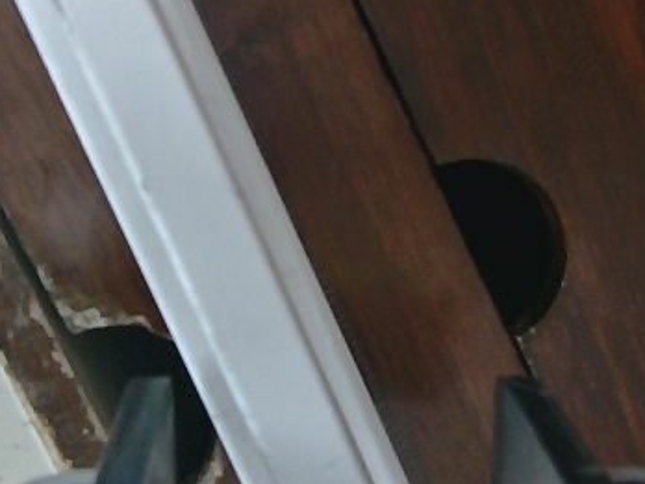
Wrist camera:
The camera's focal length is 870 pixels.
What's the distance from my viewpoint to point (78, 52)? 13.5 cm
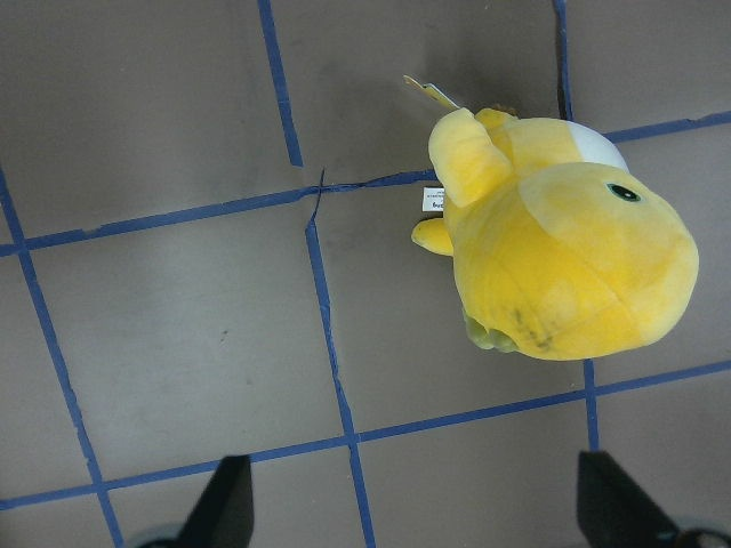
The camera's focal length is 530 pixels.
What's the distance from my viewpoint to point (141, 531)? 51.2 cm
